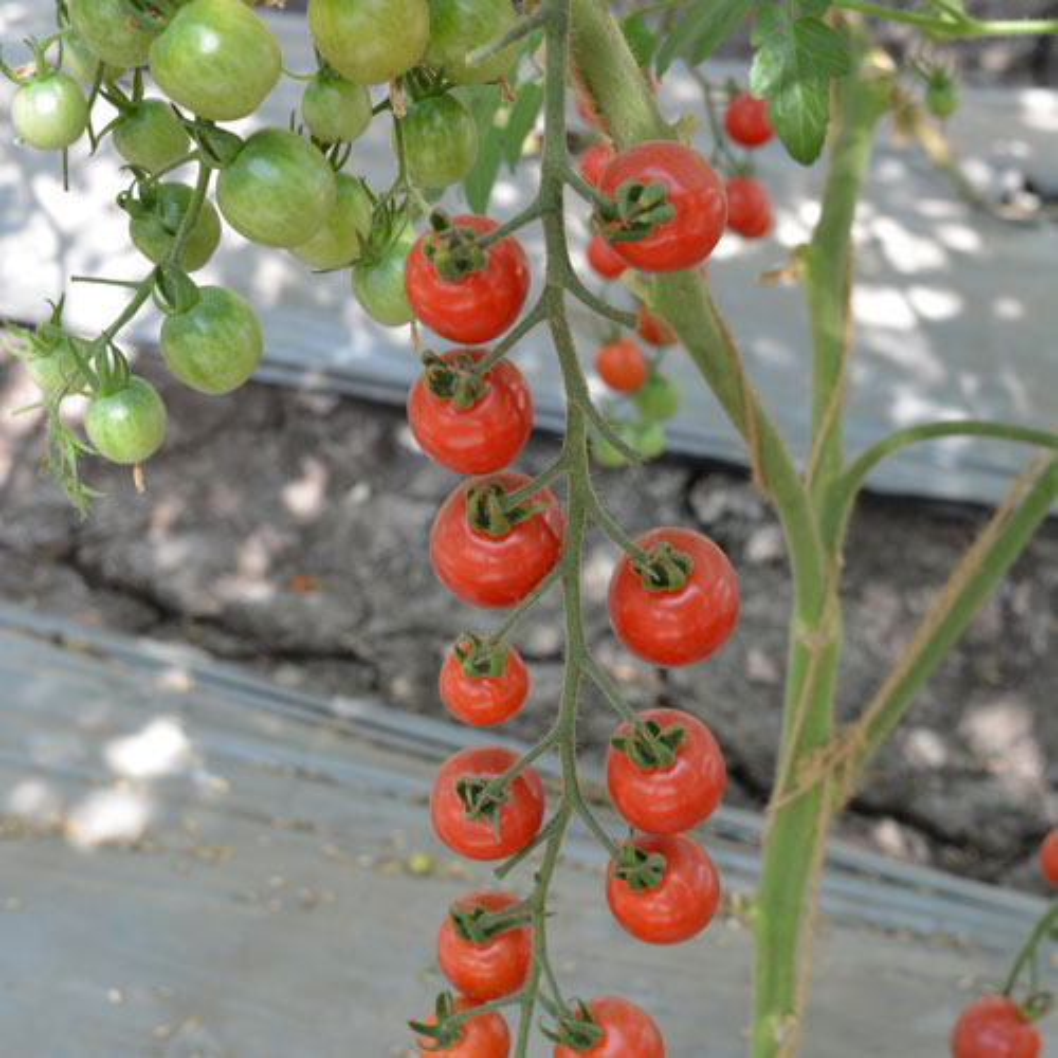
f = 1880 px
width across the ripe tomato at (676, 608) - 1 in
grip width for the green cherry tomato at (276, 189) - 1 in
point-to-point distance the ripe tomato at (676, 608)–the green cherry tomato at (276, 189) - 5 in
